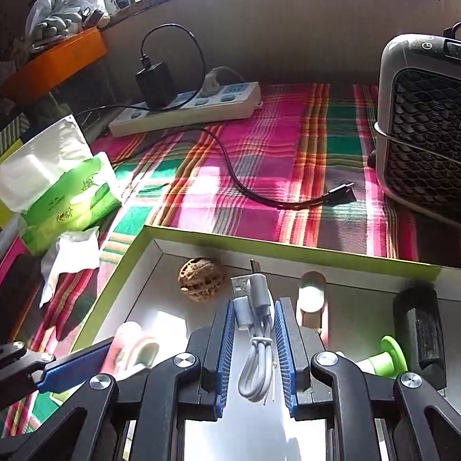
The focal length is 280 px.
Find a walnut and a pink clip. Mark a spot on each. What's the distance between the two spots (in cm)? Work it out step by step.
Walnut: pixel (202, 279), depth ≈ 16.8 cm
Pink clip: pixel (132, 349), depth ≈ 12.7 cm
Gap in the image plane ≈ 4.5 cm
Depth gap = 16.8 - 12.7 = 4.1 cm
Distance = √(gap in the image plane² + depth gap²) = √(4.5² + 4.1²) = 6.1 cm
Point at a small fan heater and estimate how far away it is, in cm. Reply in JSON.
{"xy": [456, 133], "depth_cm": 12.4}
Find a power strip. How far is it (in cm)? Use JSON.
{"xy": [186, 110], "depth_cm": 35.1}
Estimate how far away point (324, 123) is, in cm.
29.8
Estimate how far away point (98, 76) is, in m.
0.477
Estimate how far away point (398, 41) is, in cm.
12.1
